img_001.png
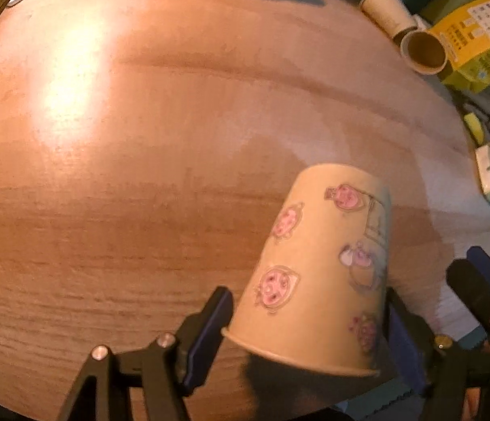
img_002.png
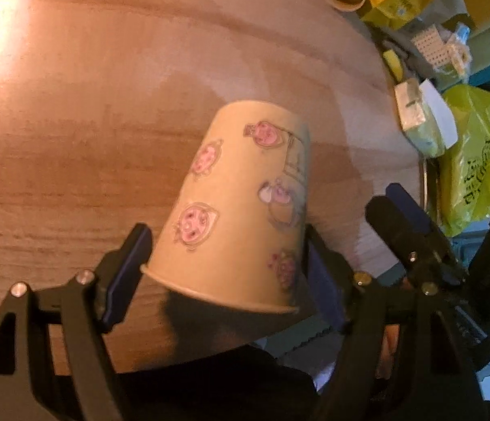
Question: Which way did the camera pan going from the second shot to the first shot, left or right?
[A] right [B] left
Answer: [B]

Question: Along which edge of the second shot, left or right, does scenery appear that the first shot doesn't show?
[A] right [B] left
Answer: [A]

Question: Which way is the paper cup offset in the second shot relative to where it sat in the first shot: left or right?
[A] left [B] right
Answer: [A]

